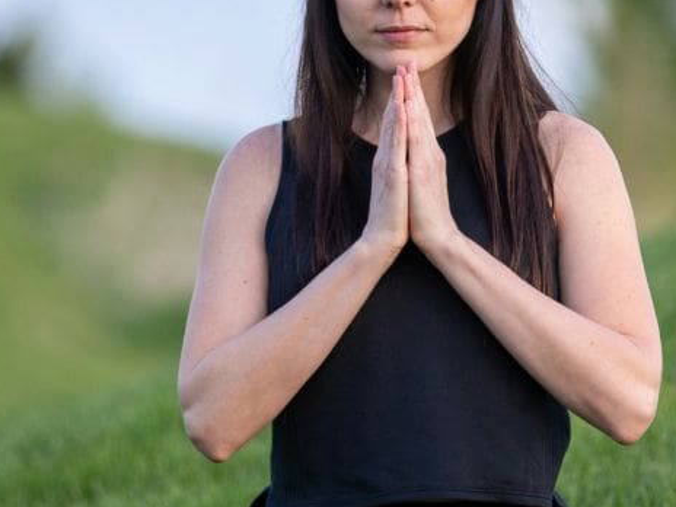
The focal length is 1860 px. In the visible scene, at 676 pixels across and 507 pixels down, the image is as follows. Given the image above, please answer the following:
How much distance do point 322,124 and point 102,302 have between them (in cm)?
3362

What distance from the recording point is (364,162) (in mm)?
4805

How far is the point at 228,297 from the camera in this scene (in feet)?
15.3

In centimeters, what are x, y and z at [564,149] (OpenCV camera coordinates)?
(58, -27, 473)

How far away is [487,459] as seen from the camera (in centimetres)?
448

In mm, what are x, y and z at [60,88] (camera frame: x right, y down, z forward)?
(-9492, -5656, 64124)

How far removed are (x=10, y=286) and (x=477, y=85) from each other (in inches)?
1270

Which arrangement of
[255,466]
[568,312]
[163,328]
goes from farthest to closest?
[163,328]
[255,466]
[568,312]

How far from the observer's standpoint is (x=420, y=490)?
444 cm

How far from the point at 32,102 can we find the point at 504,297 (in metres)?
42.9

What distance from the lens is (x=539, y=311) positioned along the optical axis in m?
4.33

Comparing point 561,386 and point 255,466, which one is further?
point 255,466

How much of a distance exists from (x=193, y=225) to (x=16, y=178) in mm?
3944

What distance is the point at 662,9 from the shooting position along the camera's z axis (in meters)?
44.9

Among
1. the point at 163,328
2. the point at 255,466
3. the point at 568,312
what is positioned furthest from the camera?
the point at 163,328

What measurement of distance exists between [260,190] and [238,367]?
1.89ft

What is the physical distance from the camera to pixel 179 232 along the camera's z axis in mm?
40574

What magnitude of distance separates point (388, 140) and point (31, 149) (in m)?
38.1

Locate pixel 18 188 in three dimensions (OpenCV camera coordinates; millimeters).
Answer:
(-6887, -1392, 40342)

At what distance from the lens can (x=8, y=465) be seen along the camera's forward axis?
358 inches

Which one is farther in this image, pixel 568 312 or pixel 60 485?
pixel 60 485

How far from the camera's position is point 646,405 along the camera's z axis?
174 inches
